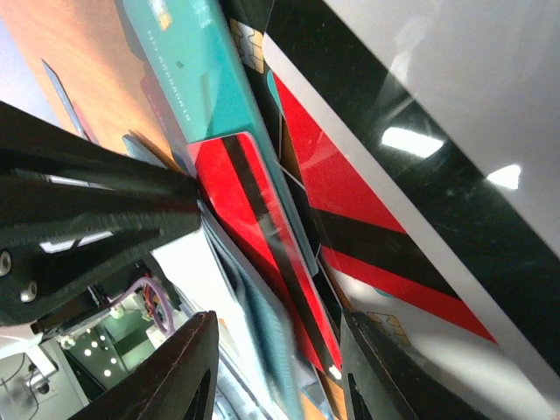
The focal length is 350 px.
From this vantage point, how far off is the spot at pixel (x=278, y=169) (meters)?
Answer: It's roughly 0.08 meters from the lens.
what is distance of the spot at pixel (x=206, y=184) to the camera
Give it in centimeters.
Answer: 12 centimeters or so.
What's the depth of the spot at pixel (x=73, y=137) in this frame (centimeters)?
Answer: The spot at pixel (x=73, y=137) sits about 12 centimeters away.
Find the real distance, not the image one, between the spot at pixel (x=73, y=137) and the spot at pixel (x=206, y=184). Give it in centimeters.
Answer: Best guess: 5 centimeters.
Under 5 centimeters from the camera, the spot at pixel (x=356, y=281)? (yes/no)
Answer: no
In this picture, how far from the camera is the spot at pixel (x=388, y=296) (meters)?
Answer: Maybe 0.07 meters.
